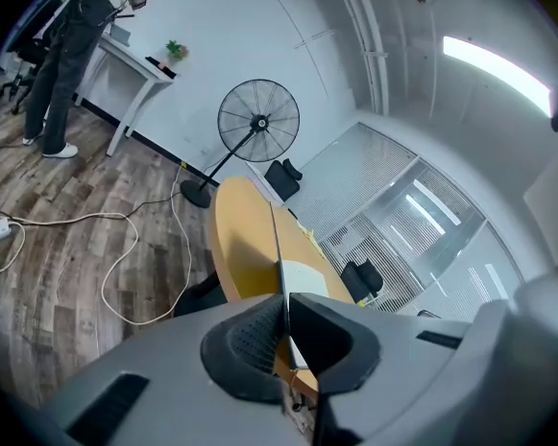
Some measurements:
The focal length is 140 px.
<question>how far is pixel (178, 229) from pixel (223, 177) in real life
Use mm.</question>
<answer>1158 mm</answer>
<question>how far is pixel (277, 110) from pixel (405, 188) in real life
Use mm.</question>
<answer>1606 mm</answer>
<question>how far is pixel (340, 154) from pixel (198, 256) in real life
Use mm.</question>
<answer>2090 mm</answer>
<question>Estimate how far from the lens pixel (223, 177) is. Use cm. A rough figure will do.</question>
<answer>194 cm</answer>
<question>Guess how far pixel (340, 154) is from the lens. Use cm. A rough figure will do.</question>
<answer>184 cm</answer>
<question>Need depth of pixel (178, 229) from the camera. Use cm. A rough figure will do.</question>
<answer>101 cm</answer>
